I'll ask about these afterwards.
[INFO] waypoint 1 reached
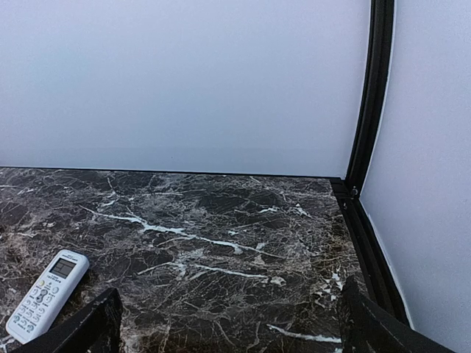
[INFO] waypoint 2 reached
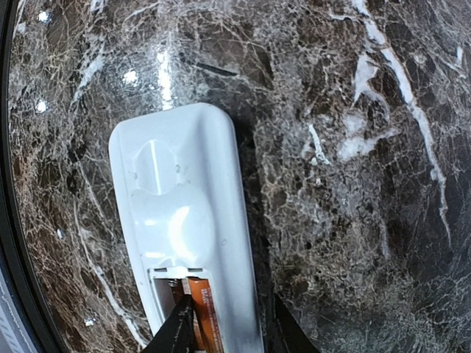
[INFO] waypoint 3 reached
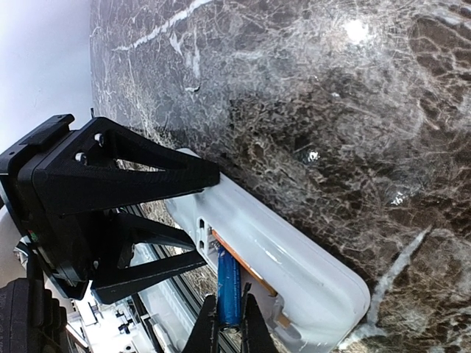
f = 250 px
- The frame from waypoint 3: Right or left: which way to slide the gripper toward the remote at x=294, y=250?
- My answer: right.
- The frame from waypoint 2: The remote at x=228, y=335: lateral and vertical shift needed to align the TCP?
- The move is 0.000 m to the left and 0.004 m down.
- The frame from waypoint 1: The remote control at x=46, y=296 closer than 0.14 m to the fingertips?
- nope
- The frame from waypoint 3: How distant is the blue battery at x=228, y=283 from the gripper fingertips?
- Approximately 0.009 m.
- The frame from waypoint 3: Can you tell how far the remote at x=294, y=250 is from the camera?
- That's 0.081 m.
